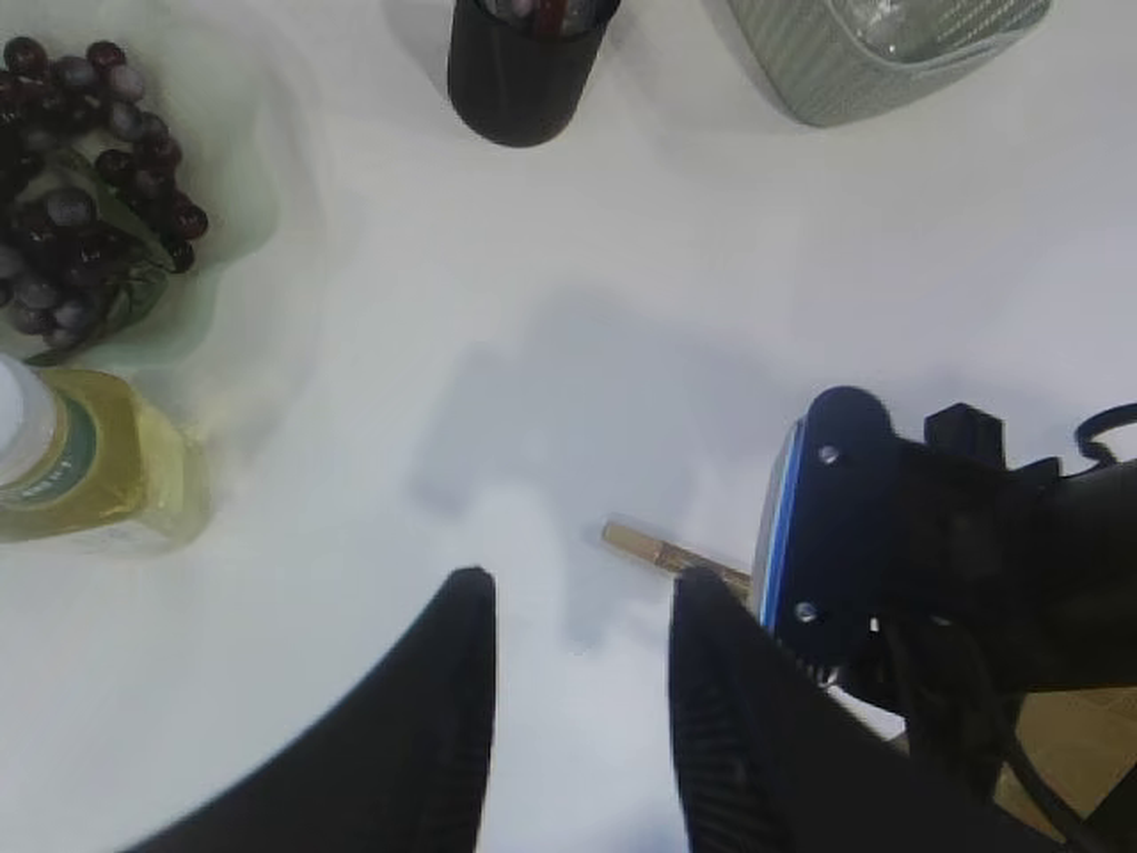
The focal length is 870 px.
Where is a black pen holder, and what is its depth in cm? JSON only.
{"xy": [521, 71], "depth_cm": 45.0}
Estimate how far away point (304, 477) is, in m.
0.458
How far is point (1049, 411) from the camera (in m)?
0.555
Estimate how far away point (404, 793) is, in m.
0.069
